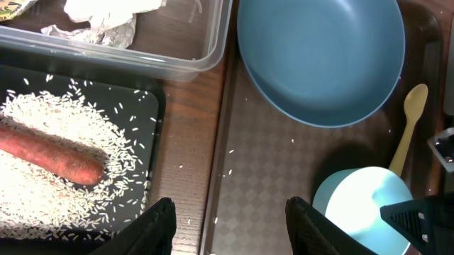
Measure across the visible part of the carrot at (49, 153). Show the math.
Real size: about 2.3 cm
Endpoints: (44, 167), (54, 143)
Size in pixels = sqrt((54 - 44)^2 + (167 - 143)^2) = 26 px
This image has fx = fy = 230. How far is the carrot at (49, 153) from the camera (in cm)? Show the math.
Distance = focal length * real size / size in pixels = 230 * 2.3 / 26 = 20.3 cm
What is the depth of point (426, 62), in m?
0.329
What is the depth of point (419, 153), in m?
0.321
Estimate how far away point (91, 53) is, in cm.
16.7
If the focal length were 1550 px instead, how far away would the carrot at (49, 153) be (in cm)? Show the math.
Distance = focal length * real size / size in pixels = 1550 * 2.3 / 26 = 137.1 cm
